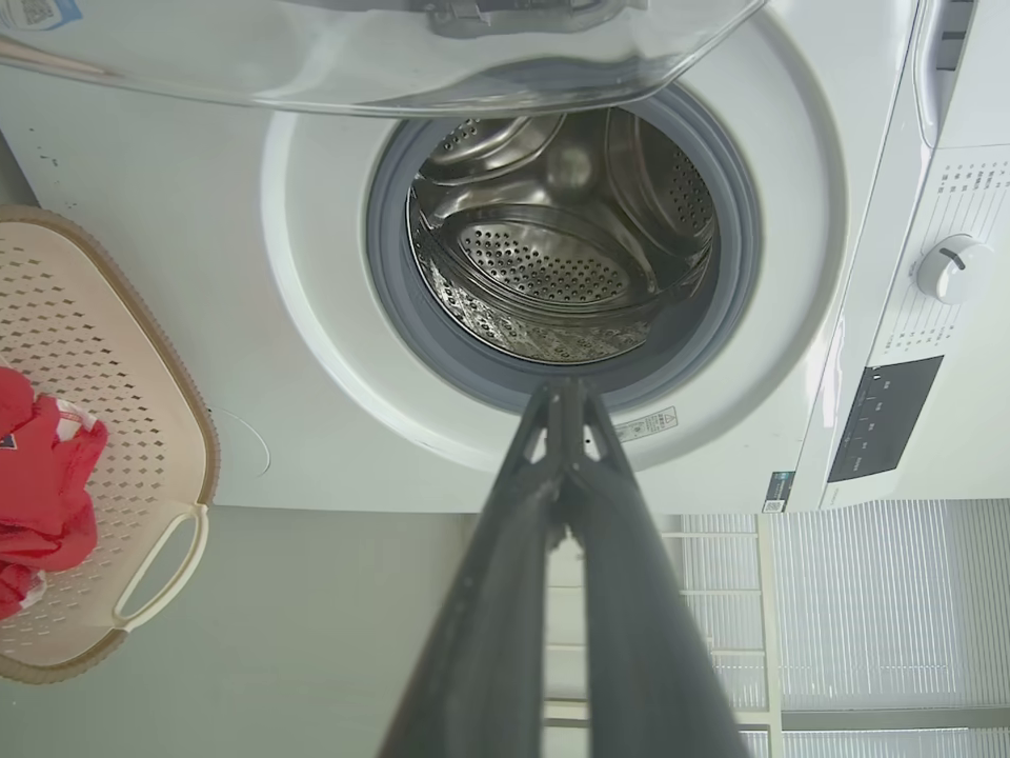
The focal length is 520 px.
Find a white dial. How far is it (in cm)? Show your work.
Pixel: (953, 270)
Edges: (938, 300), (970, 237)
Apparent span = √((970 - 938)² + (300 - 237)²) = 71 px
Physical span ≈ 5.6 cm
Distance = focal length · physical span / apparent span = 520 · 5.6 / 71 = 41.0 cm
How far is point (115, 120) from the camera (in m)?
0.39
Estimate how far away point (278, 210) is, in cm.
43.2
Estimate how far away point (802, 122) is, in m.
0.38
